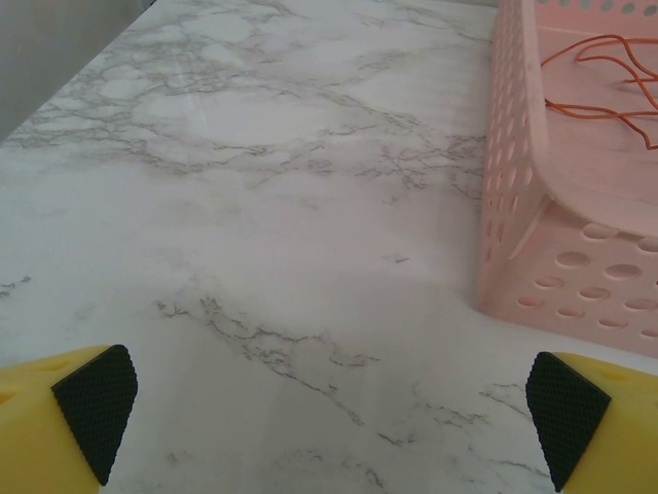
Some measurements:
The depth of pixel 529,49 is 140 millimeters.
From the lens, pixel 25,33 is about 298 millimeters away.
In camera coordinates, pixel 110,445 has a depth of 88 millimeters.
